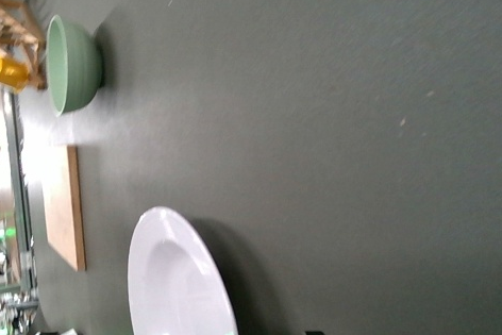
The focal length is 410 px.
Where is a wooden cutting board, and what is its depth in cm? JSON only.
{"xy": [60, 177], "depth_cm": 82.2}
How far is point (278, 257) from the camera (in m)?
0.280
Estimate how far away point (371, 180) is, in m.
0.210
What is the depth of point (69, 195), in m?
0.761
